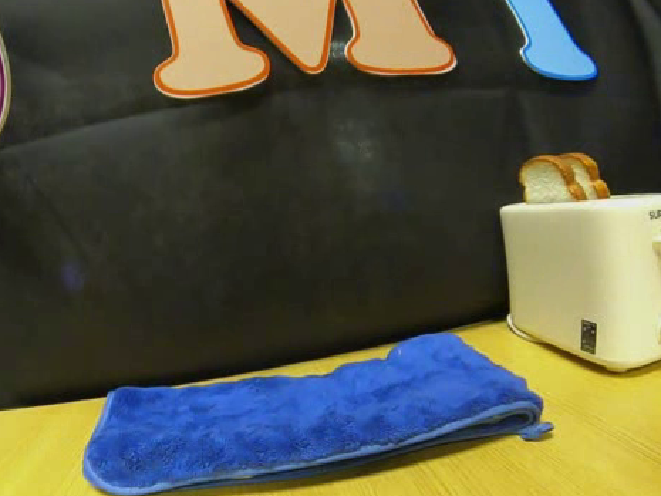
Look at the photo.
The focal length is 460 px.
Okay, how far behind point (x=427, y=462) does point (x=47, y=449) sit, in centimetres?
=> 5.2
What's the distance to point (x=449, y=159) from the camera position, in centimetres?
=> 50.3
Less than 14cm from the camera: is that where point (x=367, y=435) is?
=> no
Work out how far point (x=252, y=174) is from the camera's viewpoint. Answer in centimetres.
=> 45.5
